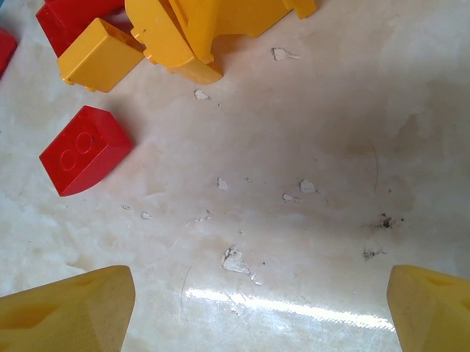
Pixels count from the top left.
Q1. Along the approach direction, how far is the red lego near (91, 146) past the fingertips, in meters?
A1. around 0.097 metres

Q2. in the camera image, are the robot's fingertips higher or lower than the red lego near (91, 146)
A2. lower

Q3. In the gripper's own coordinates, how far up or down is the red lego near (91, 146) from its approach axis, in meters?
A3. up 0.002 metres

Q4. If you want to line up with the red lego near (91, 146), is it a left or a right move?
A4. left

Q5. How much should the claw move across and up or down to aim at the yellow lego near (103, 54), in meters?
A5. left 0.090 metres, up 0.049 metres

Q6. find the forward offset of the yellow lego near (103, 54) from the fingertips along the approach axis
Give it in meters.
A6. around 0.122 metres

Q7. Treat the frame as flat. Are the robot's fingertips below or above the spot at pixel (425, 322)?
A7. above

